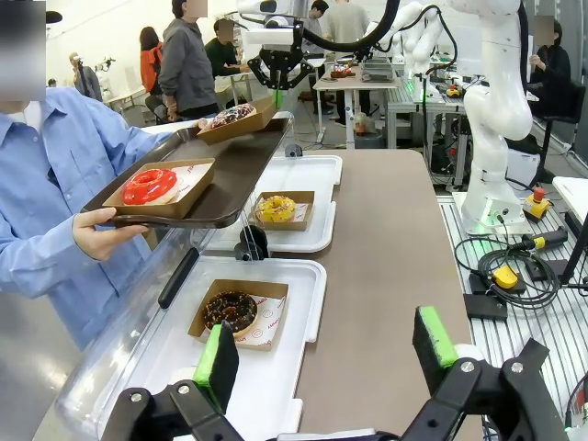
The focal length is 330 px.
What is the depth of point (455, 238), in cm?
87.9
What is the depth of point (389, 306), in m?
0.543
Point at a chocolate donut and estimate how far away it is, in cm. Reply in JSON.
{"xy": [233, 307], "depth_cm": 54.0}
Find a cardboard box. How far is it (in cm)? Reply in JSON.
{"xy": [254, 123], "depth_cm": 60.2}
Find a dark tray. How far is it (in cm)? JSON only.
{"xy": [243, 156], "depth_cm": 57.8}
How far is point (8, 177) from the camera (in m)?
0.425
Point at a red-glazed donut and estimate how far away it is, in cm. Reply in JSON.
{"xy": [148, 188], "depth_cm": 45.1}
